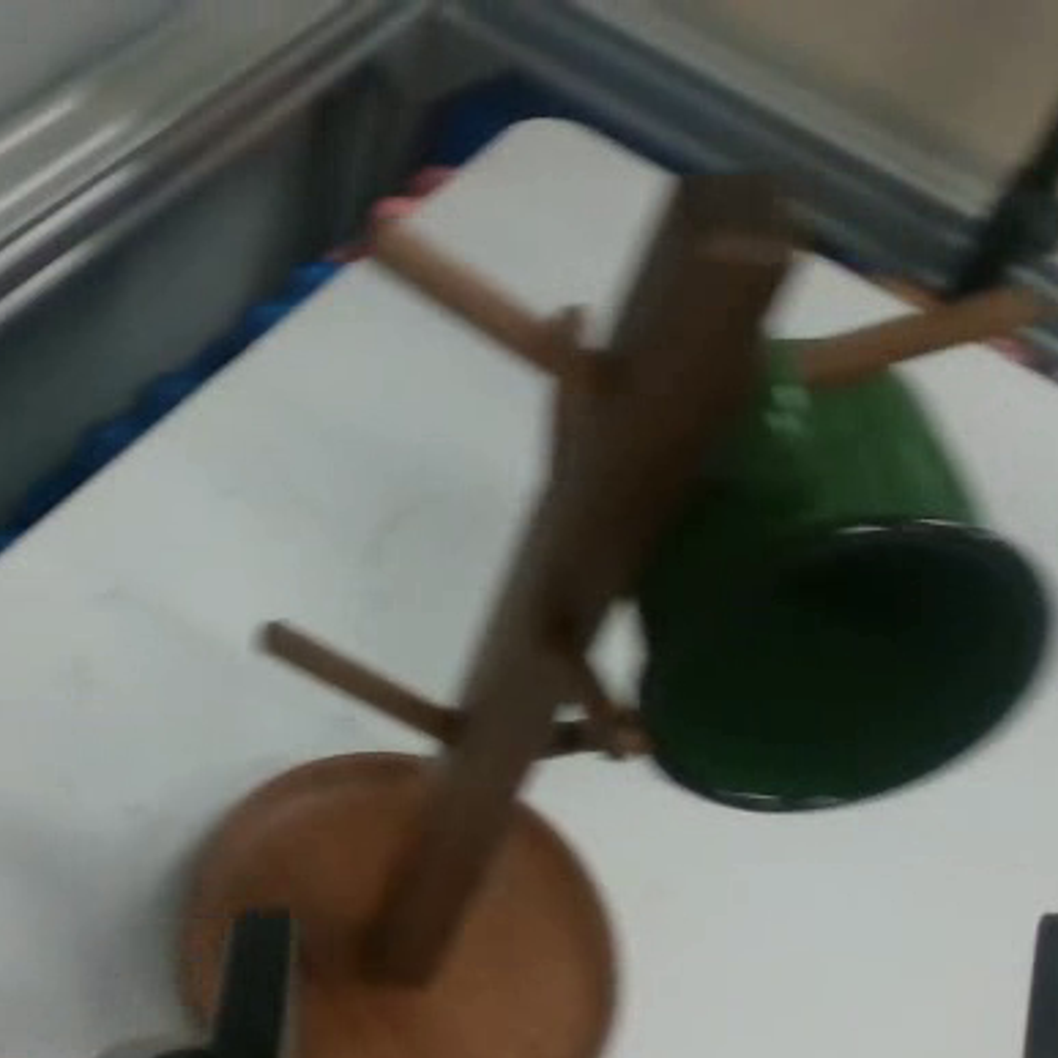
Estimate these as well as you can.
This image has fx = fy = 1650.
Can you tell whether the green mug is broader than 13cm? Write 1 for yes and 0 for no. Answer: 0
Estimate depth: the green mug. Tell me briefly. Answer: It's about 40.9cm away.
